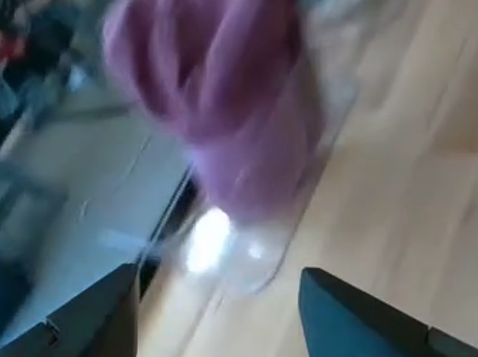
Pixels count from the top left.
Distance of the maroon hat located at column 219, row 80 from the gripper fingertips, in inches? Roughly is fine. Leave out the unit.
=> 11
